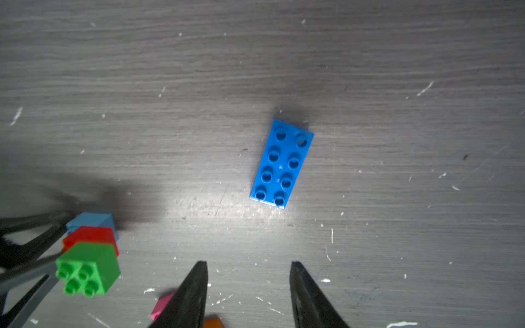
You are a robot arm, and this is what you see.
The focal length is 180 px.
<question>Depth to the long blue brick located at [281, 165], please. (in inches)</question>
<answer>5.5 in</answer>
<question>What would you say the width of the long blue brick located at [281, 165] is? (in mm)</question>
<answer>30 mm</answer>
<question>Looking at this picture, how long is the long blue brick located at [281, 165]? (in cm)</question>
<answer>6.2 cm</answer>
